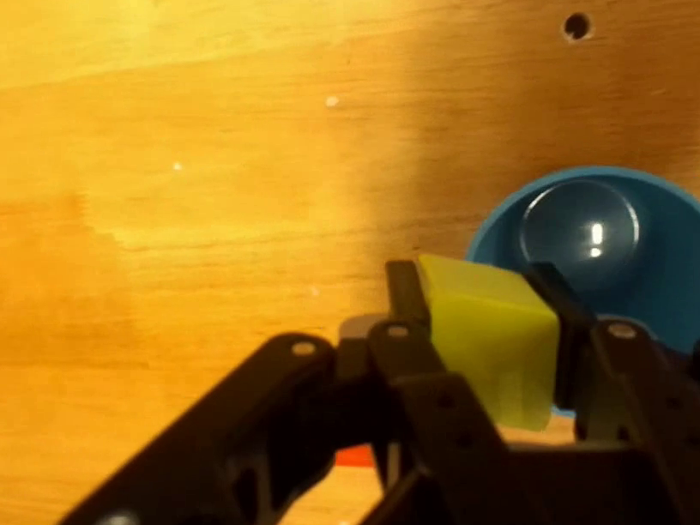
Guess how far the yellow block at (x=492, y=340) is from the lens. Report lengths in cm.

About 14 cm from the camera.

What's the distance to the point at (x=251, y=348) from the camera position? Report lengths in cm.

Somewhere near 33 cm.

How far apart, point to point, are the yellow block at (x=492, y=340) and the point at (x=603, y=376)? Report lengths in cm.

They're about 3 cm apart.

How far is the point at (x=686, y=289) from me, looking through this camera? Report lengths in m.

Roughly 0.22 m from the viewpoint.

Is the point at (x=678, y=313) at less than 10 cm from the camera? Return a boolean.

false

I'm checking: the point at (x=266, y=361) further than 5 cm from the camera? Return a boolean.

true

